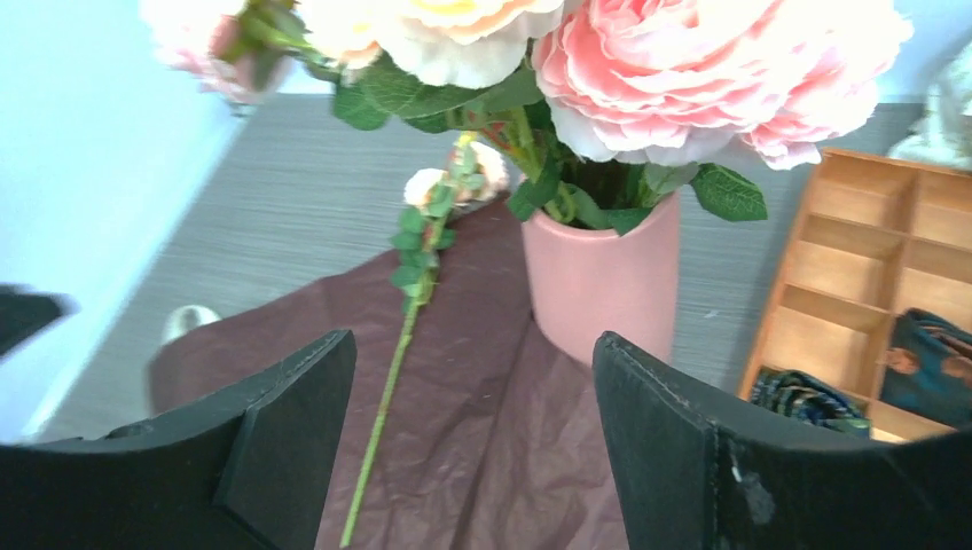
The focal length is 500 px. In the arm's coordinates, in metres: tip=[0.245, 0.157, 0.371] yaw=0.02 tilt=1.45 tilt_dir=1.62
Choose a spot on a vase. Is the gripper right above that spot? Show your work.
Vase: pixel (602, 274)
Going straight down, the gripper lands at: (561, 490)
Gap right in the picture ≈ 0.047 m
Gap up in the picture ≈ 0.090 m
Picture right, in the arm's axes = (cos(yaw), sin(yaw)) = (cos(0.02), sin(0.02)) = (1.000, 0.020)
Picture up, in the arm's axes = (-sin(yaw), cos(yaw)) = (-0.020, 1.000)
Move = gap right · picture right + gap up · picture up = 0.047 · (1.000, 0.020) + 0.090 · (-0.020, 1.000) = (0.045, 0.091) m
Target = tip + move = (0.245, 0.157) + (0.045, 0.091) = (0.290, 0.248) m
Distance to move = √(0.045² + 0.091²) = 0.102 m
Lined up (within 0.02 m)? 0.102 ≥ 0.02, so no
